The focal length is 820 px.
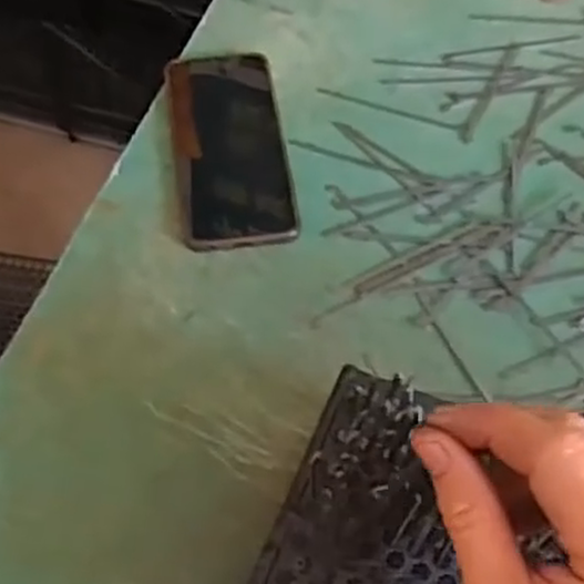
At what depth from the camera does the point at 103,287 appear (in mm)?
523

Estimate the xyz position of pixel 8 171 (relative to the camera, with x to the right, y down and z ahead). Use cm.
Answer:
(-48.6, -20.7, 139.3)

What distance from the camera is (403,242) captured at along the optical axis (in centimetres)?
54.7

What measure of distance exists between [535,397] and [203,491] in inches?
8.05

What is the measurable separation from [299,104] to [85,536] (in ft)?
1.11

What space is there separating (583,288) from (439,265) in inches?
3.60

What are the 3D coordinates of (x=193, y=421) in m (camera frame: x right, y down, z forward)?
(-0.058, 0.076, 0.476)

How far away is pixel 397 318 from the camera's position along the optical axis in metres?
0.52

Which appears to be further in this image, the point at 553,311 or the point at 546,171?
the point at 546,171

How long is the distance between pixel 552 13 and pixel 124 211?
1.227 feet

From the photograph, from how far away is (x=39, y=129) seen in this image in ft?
4.55

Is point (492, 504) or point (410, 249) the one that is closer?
point (492, 504)

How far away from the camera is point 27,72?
4.429 feet

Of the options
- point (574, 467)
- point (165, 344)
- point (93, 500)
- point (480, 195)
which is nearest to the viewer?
point (574, 467)

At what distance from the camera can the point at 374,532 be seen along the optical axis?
0.36 meters

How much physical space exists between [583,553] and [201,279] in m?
0.34

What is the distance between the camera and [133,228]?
548mm

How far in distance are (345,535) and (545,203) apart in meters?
0.31

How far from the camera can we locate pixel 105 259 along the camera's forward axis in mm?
534

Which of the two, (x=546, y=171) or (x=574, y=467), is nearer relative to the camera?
(x=574, y=467)

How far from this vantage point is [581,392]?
495 mm

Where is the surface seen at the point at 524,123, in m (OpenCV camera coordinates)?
(0.167, -0.121, 0.607)

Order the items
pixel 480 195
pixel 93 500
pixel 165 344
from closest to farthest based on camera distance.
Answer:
pixel 93 500 → pixel 165 344 → pixel 480 195
